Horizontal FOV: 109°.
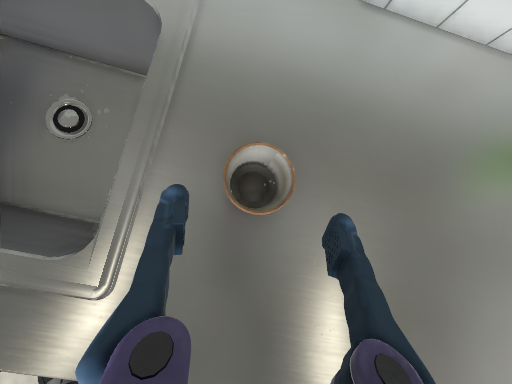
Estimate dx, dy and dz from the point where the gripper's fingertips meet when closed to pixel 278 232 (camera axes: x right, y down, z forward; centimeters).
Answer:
(2.9, 3.9, 12.0)

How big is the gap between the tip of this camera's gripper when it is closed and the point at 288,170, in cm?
7.4

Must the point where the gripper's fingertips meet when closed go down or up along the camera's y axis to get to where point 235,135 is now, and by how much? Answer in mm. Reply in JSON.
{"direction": "up", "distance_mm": 98}

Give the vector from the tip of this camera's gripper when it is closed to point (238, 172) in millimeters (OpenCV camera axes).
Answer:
(-26, -43, 109)

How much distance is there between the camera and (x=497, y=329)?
0.281 metres

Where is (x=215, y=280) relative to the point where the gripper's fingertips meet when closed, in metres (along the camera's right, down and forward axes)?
(-0.056, 0.099, 0.105)

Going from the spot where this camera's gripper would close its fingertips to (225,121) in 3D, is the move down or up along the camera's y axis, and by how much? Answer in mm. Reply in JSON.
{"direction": "up", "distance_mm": 118}

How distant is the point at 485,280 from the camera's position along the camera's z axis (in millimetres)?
286

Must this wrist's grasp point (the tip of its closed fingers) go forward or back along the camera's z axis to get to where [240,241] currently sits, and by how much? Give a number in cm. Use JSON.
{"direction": "forward", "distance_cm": 11.3}

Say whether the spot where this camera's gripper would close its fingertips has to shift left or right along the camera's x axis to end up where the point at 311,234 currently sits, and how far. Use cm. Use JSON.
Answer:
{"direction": "right", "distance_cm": 7.6}

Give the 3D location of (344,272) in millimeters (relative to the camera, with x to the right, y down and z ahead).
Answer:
(48, 43, 98)

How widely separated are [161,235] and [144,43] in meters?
0.421

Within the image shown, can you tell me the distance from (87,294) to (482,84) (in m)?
0.681

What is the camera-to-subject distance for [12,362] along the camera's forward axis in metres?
0.207

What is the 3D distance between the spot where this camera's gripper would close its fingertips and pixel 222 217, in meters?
0.124

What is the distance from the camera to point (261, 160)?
22.5cm

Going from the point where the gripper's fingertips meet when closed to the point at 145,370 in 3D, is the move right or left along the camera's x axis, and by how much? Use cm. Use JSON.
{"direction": "left", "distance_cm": 2.7}

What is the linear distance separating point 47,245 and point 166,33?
336 mm

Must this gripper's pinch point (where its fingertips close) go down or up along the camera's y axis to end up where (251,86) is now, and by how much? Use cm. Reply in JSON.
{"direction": "up", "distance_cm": 17.3}

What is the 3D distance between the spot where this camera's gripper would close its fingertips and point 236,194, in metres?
0.112
